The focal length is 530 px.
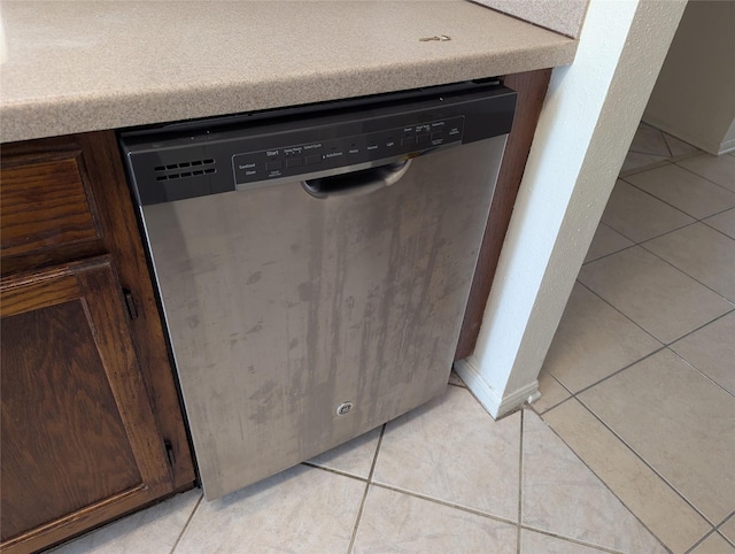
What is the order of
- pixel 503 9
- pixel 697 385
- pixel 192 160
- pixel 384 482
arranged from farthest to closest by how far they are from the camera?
pixel 697 385, pixel 384 482, pixel 503 9, pixel 192 160

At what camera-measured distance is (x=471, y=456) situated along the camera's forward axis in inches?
52.4

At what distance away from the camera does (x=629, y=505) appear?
4.11ft

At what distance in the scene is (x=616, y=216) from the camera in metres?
2.27

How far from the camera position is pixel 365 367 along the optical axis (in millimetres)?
1118

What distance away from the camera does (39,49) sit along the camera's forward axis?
0.70m

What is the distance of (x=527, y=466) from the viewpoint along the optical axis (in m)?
1.32

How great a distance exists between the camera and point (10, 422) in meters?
0.79

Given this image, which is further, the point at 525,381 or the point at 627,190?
the point at 627,190

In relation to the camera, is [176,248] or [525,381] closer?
[176,248]

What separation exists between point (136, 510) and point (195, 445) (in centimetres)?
31

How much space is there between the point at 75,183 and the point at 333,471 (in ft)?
2.94

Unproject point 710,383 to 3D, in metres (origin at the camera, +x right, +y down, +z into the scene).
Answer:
(1.01, 0.31, 1.58)

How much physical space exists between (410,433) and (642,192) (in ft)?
5.79

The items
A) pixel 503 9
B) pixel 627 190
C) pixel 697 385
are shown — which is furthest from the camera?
pixel 627 190

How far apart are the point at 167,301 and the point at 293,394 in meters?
0.36

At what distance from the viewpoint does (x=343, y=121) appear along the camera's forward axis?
0.75 m

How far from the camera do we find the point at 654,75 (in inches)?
37.3

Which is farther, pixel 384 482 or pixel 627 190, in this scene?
pixel 627 190

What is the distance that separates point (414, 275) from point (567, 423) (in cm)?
72

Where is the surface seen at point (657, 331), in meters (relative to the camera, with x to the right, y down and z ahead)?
(0.95, 0.18, 1.74)

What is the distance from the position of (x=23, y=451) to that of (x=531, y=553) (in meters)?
1.00

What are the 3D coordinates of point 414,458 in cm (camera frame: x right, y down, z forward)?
(12, 45, 132)
